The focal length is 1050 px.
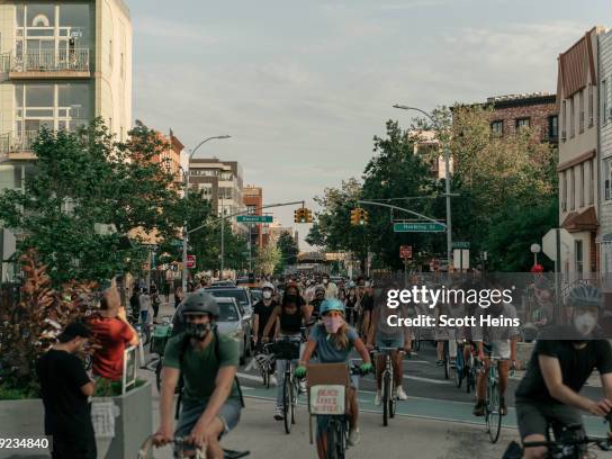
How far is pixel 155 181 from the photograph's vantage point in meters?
48.3

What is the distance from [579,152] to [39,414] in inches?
1584

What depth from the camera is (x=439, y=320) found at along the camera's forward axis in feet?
74.5

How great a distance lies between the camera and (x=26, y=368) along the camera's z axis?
9.90 meters

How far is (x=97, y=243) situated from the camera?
34.1 m

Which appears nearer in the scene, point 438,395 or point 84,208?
point 438,395

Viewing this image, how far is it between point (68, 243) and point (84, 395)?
89.5 ft

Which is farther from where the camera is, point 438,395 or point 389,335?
point 438,395

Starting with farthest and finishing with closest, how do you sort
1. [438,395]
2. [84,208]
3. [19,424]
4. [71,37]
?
[71,37] → [84,208] → [438,395] → [19,424]

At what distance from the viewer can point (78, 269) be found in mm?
35041

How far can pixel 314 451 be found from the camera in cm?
1162

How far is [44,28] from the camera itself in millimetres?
55763

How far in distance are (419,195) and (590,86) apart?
22400mm

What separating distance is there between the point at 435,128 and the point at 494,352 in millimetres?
57791

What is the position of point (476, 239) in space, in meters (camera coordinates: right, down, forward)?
(10.80, 0.61, 66.57)

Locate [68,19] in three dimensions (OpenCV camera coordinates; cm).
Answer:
(-1263, -1113, 5588)

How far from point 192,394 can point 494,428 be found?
623 centimetres

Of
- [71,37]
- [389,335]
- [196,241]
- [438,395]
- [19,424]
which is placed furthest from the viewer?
[196,241]

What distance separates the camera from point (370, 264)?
79537mm

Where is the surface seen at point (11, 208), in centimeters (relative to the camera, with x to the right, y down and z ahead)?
(-1003, -71, 3593)

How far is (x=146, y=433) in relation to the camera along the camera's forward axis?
9.71 metres

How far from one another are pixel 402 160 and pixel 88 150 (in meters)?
25.9

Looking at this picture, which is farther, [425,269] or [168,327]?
[425,269]
